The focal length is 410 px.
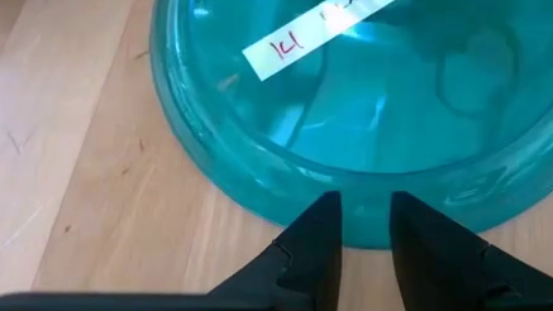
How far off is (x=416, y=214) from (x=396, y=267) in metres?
0.017

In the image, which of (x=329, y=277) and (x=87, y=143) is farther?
(x=87, y=143)

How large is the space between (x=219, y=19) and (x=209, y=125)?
3.6cm

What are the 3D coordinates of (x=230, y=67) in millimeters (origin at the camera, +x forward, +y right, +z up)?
(132, -14, 28)

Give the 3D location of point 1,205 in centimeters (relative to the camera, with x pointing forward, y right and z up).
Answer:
(15.5, -9.5, -1.7)

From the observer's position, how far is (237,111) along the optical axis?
130mm

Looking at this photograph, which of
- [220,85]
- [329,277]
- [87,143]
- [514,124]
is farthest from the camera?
[87,143]

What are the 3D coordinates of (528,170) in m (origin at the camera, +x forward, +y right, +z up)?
(0.111, 0.073, -0.004)

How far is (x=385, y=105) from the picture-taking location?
121mm

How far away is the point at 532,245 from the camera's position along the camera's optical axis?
0.374ft

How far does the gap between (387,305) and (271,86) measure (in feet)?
0.244

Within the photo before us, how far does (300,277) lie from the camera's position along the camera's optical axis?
6.2 cm

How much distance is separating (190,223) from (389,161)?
0.068 meters

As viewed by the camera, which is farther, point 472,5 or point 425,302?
point 472,5

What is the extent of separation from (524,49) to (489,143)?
32mm

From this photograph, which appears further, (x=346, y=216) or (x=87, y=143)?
(x=87, y=143)

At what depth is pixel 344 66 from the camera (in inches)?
4.93

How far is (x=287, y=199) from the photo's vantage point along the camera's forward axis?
0.407 feet

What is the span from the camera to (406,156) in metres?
0.116

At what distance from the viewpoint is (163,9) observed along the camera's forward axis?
144mm

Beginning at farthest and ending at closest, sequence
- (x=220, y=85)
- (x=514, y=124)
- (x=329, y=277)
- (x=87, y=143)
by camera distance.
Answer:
(x=87, y=143)
(x=220, y=85)
(x=514, y=124)
(x=329, y=277)

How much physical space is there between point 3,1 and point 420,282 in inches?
7.91

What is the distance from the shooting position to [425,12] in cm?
12.2
